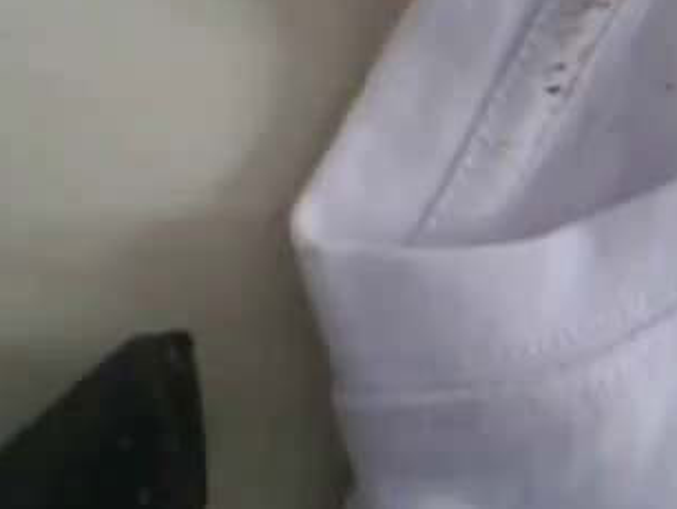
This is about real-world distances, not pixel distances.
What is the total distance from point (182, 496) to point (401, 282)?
3.2cm

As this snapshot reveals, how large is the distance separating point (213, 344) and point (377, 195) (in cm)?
2.6

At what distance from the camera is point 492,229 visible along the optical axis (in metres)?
0.135

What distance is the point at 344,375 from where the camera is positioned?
5.17 inches

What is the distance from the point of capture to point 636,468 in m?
0.136

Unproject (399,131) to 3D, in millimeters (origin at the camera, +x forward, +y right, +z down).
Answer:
(131, 7, -15)

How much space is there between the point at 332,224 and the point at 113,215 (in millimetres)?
25

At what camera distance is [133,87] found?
126 millimetres

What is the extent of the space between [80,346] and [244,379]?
0.064ft

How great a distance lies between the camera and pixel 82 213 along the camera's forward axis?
0.412 ft

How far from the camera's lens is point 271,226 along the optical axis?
0.134m

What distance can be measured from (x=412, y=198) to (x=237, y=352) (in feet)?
0.091

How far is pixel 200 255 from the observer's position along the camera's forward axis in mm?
131

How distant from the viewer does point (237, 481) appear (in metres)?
0.136

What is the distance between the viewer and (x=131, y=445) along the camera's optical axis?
0.103 metres

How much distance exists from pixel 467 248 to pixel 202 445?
0.120 ft

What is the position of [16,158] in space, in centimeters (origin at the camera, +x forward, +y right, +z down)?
(12.2, -3.5, -1.1)

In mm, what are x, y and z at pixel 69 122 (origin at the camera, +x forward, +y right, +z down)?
(124, -30, -15)
